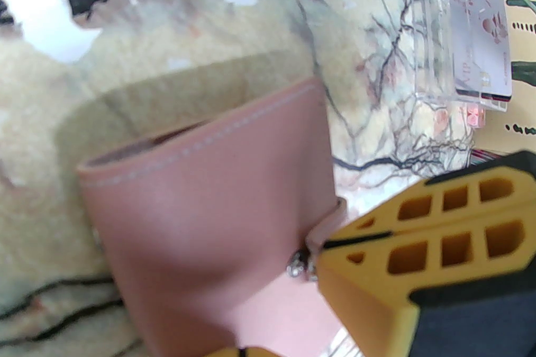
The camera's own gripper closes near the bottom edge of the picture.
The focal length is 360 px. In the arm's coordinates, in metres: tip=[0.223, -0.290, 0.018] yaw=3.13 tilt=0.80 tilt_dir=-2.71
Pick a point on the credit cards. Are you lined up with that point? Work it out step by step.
Credit cards: at (483, 52)
Spot straight below the gripper: (196, 331)
Error right in the picture ≈ 0.232 m
Error up in the picture ≈ 0.132 m
Picture right, in the arm's axes = (cos(yaw), sin(yaw)) = (cos(3.13), sin(3.13)) = (-1.000, 0.012)
Picture up, in the arm's axes = (-sin(yaw), cos(yaw)) = (-0.012, -1.000)
Move = error right * picture right + error up * picture up = 0.232 * (-1.000, 0.012) + 0.132 * (-0.012, -1.000) = (-0.234, -0.129) m
Target = tip + move = (0.223, -0.290) + (-0.234, -0.129) = (-0.011, -0.419) m
Length of the move = sqrt((-0.234)^2 + (-0.129)^2) = 0.267 m
Lined up (within 0.02 m)? 0.267 >= 0.02, so no
